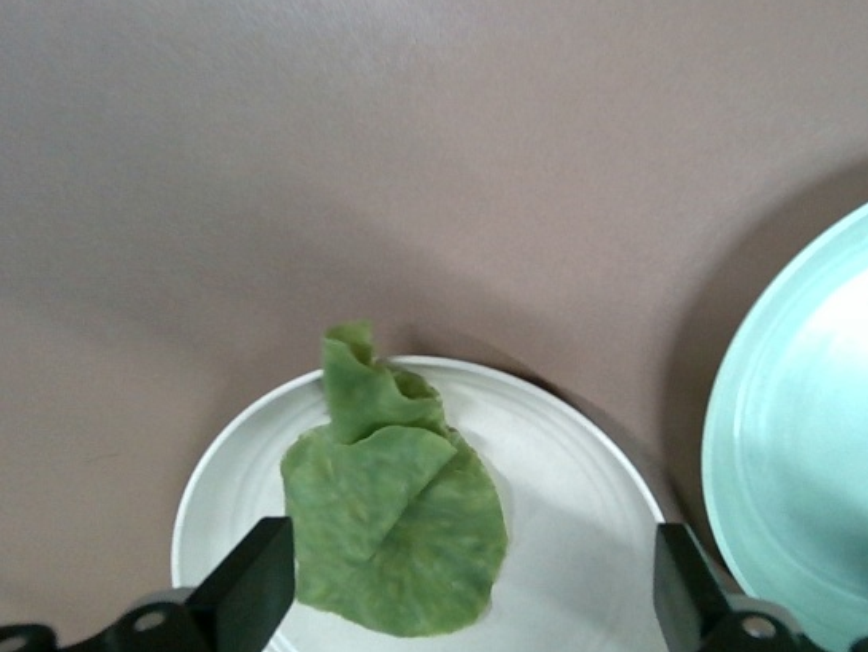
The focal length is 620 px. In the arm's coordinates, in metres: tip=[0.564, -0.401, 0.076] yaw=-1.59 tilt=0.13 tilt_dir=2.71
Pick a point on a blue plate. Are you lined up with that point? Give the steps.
Blue plate: at (862, 428)
Where the gripper would land: (496, 447)
Offset right in the picture ≈ 0.134 m
Offset up in the picture ≈ 0.008 m
Picture right, in the arm's axes = (cos(yaw), sin(yaw)) = (cos(-1.59), sin(-1.59)) = (-0.019, -1.000)
Picture up, in the arm's axes = (-sin(yaw), cos(yaw)) = (1.000, -0.019)
Move = offset right × picture right + offset up × picture up = 0.134 × (-0.019, -1.000) + 0.008 × (1.000, -0.019) = (0.005, -0.134) m
New position = tip + move = (0.564, -0.401) + (0.005, -0.134) = (0.569, -0.535) m
Distance to move = √(0.005² + (-0.134)²) = 0.134 m
Lined up (within 0.02 m)? 0.134 ≥ 0.02, so no
